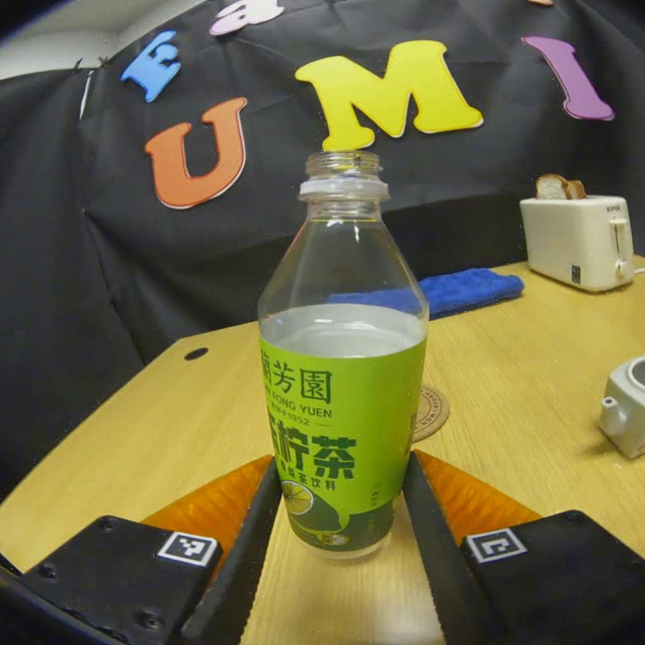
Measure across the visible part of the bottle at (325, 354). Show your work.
Actual size: about 5.2 cm
Edge pixels: (261, 354), (423, 354)
Apparent size = 423 - 261 = 162 px
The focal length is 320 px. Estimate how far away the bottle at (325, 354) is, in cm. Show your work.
Distance = focal length * actual size / apparent size = 320 * 5.2 / 162 = 10.3 cm
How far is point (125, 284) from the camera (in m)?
0.728
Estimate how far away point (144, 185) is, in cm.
63.0
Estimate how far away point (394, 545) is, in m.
0.153
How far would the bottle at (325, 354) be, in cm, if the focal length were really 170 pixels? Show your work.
Distance = focal length * actual size / apparent size = 170 * 5.2 / 162 = 5.5 cm
